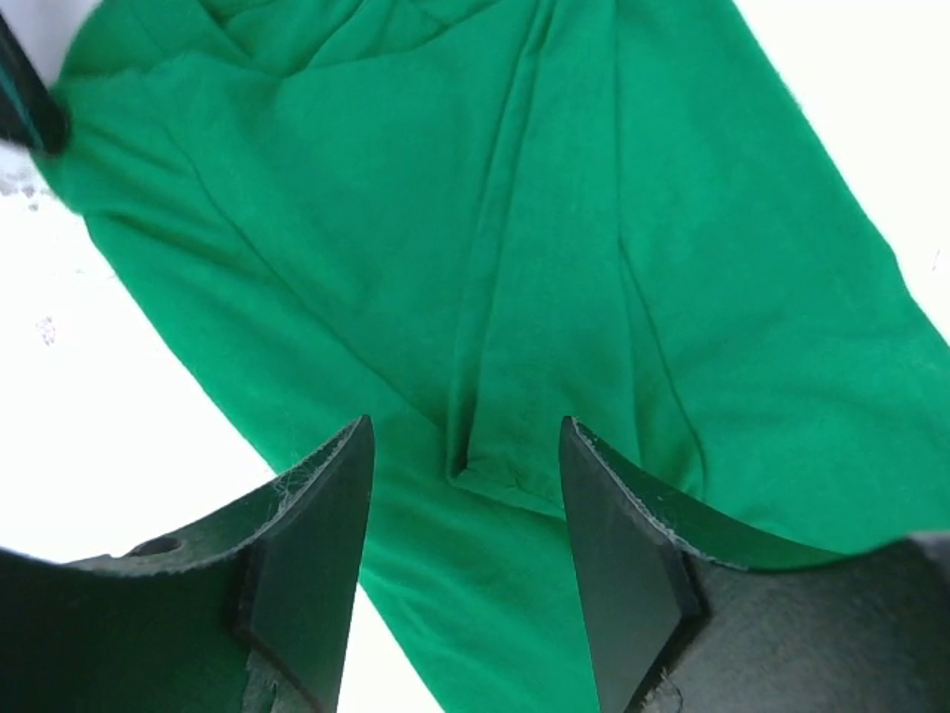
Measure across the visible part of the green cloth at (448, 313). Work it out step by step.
Real span: about 21.2 cm
Opposite edges: (249, 442), (789, 95)
Span in pixels = sqrt((789 - 249)^2 + (442 - 95)^2) = 642 px
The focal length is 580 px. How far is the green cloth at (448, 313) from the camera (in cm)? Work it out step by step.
Depth = focal length * real span / span in pixels = 580 * 21.2 / 642 = 19.2 cm
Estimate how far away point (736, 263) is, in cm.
19.4
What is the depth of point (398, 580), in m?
0.178
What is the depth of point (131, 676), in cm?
5.2
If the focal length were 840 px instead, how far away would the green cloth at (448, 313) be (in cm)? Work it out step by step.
Depth = focal length * real span / span in pixels = 840 * 21.2 / 642 = 27.7 cm
